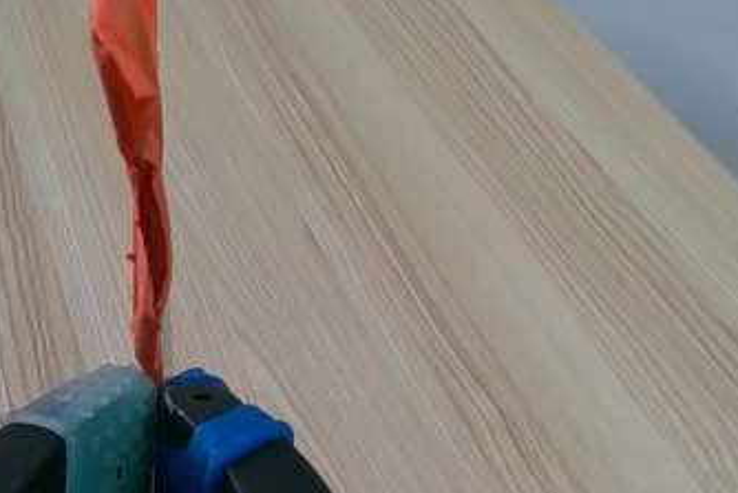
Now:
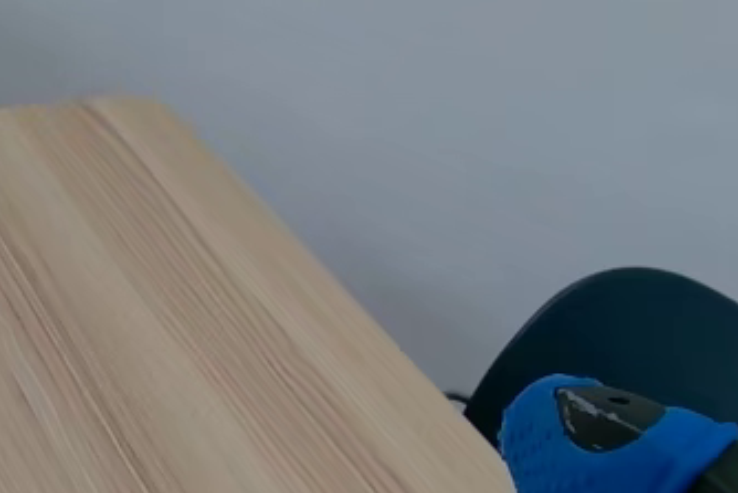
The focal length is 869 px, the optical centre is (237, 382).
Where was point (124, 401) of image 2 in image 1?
[419, 243]
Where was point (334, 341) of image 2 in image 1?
[660, 176]
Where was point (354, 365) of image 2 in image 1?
[684, 204]
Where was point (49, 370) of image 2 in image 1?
[339, 209]
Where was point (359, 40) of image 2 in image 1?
out of view
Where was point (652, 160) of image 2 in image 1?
out of view
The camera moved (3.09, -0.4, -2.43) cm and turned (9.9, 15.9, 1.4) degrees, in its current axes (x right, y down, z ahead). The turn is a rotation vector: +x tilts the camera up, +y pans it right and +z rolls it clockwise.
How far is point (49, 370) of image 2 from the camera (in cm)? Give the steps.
Same point in image 1: (339, 209)
Lens distortion: small
With the camera's turn undone = (339, 209) rotated by (-9.9, -15.9, -1.4) degrees = (94, 362)
Shift in x = 94 − 49 = 45 px
Pixels from centre = 94 − 237 = -143 px
Depth = (focal length × move right − pixels from centre × move ahead) ÷ shift = (869 × 3.09 − (-143) × (-2.43)) ÷ 45 = (2685.21 − 347.49) ÷ 45 = 2337.72 ÷ 45 = 51.9 cm
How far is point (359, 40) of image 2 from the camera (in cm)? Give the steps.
Same point in image 1: out of view, so can't triangulate
Estimated depth ≈ 83.5 cm
